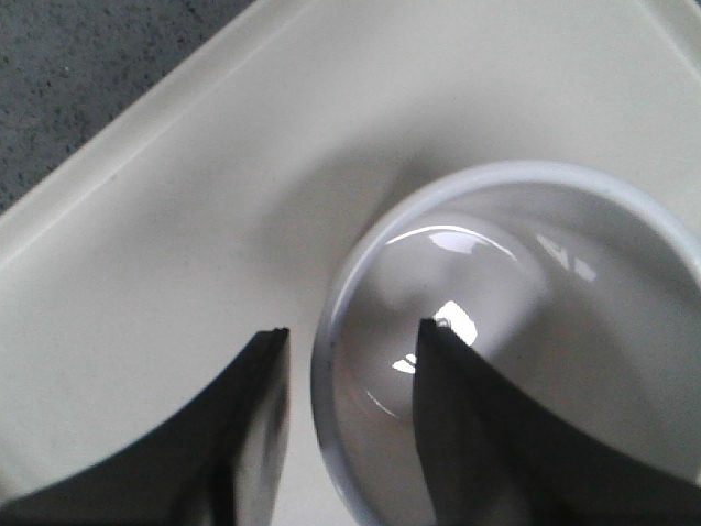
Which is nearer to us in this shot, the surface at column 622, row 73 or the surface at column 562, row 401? surface at column 562, row 401
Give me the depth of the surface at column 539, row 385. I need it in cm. 18.2
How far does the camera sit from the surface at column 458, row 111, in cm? 19.8
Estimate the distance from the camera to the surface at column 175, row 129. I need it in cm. 19.2
